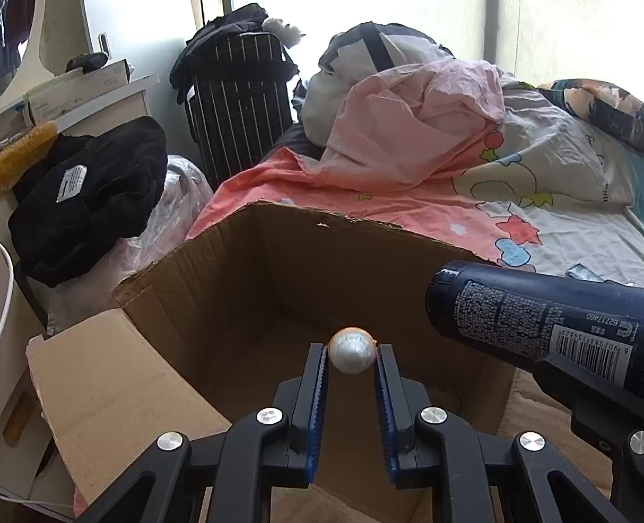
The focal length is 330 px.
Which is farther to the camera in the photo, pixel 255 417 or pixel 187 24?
pixel 187 24

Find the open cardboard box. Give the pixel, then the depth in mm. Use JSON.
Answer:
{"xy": [267, 290], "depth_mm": 353}

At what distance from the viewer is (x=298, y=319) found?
0.371m

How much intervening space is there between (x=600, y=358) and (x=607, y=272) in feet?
1.615

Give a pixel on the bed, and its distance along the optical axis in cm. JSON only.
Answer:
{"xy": [574, 227], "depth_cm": 47.3}

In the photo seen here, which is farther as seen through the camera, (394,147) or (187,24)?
(187,24)

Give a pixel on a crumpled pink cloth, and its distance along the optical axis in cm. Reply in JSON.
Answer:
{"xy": [415, 126], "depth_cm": 54.0}

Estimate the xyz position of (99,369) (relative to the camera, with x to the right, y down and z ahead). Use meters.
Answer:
(-0.131, 0.061, 0.151)

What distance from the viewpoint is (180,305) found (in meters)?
0.261

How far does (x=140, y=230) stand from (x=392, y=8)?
133.8 centimetres

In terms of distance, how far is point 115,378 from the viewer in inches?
5.81

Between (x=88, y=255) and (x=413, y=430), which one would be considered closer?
(x=413, y=430)

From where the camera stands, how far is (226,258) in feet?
0.963

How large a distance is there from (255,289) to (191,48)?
0.833 metres

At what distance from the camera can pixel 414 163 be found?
0.563 m

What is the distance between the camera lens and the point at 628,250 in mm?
413

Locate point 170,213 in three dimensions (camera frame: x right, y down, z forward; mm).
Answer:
(-231, -74, 457)

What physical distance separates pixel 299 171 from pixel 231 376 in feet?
1.384

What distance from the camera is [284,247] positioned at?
0.312 meters

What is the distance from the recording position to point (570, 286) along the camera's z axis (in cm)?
8.7
